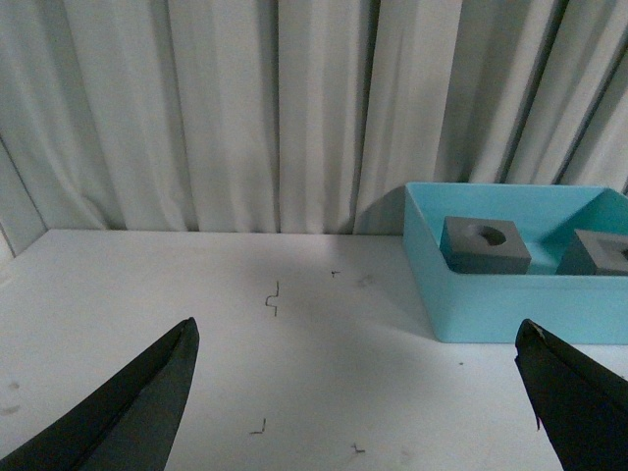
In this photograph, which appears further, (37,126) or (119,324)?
(37,126)

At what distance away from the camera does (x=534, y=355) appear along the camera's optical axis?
0.092 meters

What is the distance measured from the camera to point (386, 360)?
0.433 m

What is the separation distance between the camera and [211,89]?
1.693ft

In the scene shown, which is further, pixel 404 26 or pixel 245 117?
pixel 245 117

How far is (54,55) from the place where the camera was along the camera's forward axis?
511mm

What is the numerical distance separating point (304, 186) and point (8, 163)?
0.447 metres

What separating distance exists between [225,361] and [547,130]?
524mm

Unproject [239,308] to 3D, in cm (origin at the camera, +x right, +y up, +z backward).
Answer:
(-9.5, -8.6, -50.4)

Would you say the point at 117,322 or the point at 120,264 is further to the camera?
the point at 120,264

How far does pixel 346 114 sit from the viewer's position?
1.769 feet

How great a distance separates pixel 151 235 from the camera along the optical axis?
0.654 m

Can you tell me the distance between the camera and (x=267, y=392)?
0.397 m

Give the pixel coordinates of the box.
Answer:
(491, 286)

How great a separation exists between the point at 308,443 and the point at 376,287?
0.791 feet

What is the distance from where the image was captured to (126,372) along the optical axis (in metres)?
0.078

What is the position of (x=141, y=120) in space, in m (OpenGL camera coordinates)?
(-0.239, 0.169, -0.541)

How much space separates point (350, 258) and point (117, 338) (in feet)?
1.094
